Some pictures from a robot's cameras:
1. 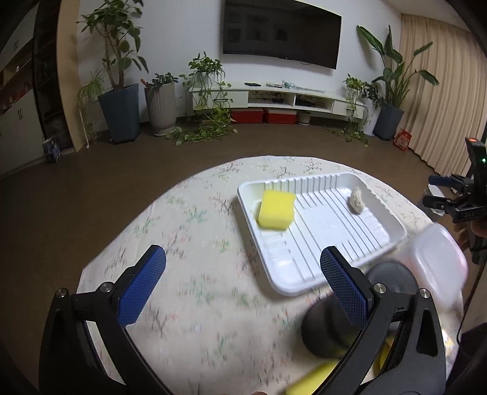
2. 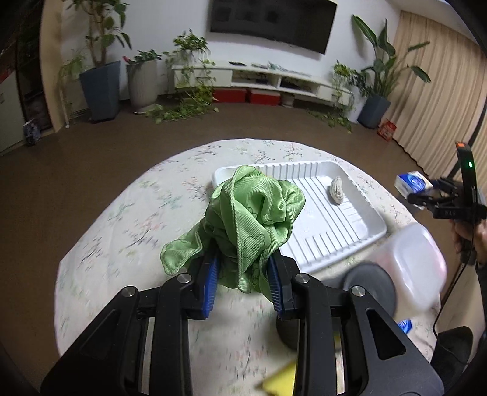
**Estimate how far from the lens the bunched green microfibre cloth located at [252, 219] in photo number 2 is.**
~8.1cm

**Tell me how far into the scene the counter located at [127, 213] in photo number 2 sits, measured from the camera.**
~23.9cm

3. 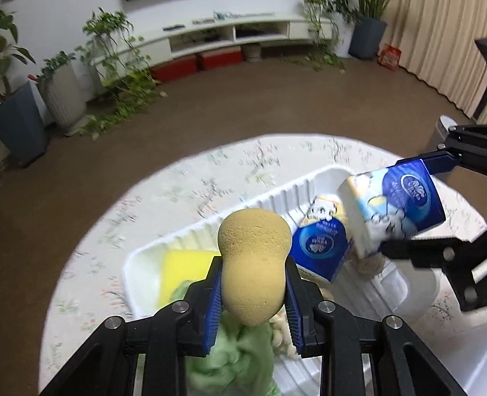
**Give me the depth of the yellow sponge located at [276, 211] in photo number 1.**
~27.7cm

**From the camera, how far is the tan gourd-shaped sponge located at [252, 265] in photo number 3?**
~9.6cm

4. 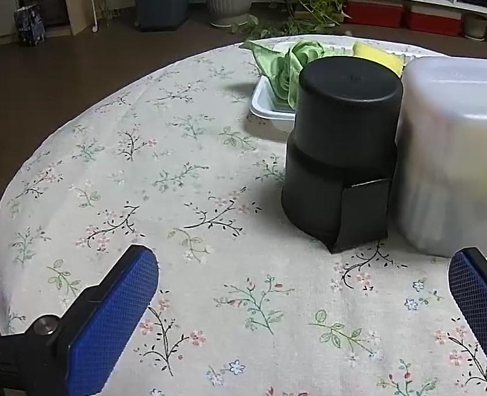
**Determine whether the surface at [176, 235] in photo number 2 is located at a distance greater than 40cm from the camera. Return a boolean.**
False

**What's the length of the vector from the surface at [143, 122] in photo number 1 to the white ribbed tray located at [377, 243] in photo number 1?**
~218.6cm

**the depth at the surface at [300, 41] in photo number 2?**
~146.3cm

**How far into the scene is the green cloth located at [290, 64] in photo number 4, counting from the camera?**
~33.5cm

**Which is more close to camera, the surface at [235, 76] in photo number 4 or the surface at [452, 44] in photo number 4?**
The surface at [235, 76] in photo number 4

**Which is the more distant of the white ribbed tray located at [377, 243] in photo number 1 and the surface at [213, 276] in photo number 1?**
The white ribbed tray located at [377, 243] in photo number 1

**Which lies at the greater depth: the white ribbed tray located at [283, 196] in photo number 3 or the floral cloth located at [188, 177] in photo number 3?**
The floral cloth

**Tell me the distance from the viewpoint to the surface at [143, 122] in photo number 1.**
~176.5cm

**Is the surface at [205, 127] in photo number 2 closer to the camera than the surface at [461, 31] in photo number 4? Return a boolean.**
True

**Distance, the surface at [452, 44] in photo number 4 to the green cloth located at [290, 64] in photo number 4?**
~183.7cm

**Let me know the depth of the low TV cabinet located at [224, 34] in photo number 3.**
~143.5cm

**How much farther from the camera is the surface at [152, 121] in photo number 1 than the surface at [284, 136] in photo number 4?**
114.0cm

